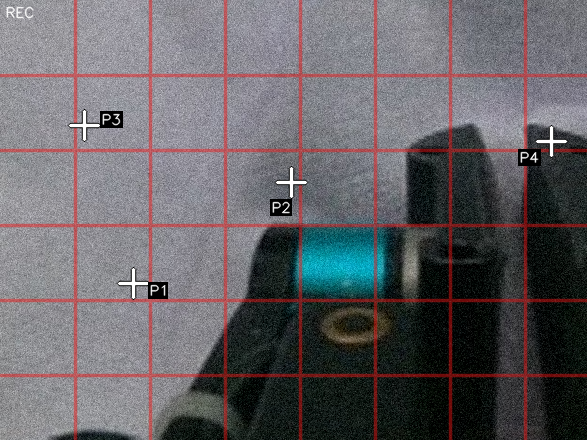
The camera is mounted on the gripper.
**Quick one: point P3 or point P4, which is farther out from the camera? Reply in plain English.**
That would be point P3.

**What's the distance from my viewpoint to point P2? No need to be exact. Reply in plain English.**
Roughly 13 centimetres.

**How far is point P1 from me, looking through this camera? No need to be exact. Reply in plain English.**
Approximately 15 centimetres.

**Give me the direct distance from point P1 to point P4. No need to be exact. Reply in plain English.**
The distance is about 8 centimetres.

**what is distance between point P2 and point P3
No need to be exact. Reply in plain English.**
Straight line: 5 centimetres.

